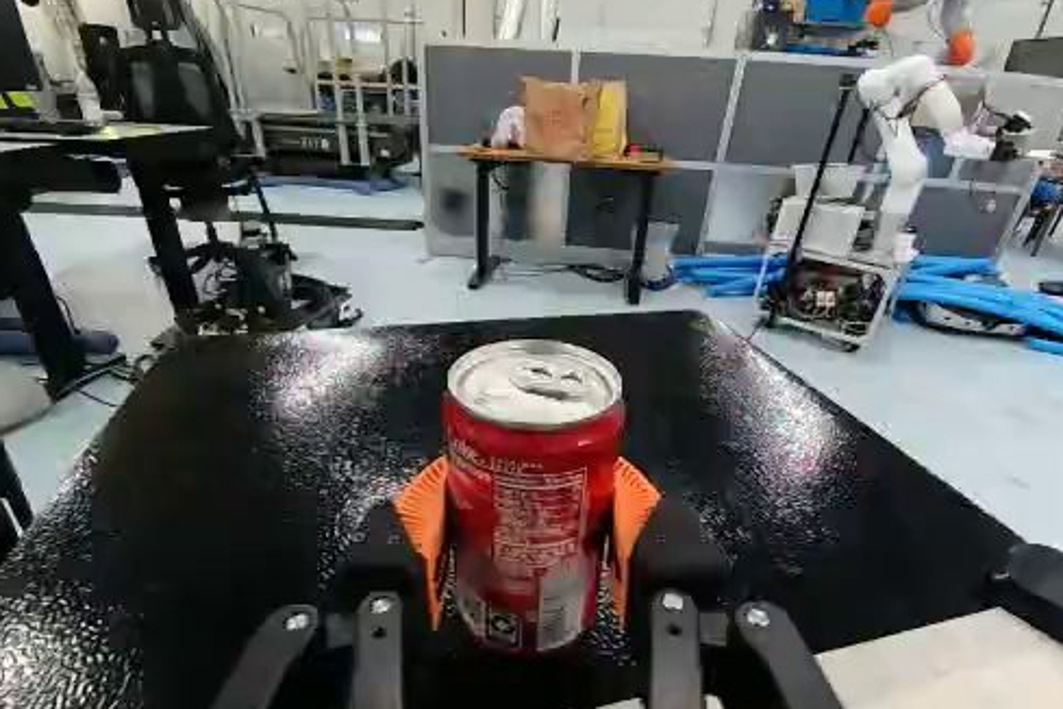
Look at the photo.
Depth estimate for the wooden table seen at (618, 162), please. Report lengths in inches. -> Approximately 93.4 inches
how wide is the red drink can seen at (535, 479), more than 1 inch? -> Yes
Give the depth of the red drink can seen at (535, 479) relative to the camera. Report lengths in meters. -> Approximately 0.145 meters
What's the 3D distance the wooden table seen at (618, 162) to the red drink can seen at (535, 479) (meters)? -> Approximately 2.506 meters
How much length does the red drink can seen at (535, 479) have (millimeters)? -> Approximately 108 millimeters
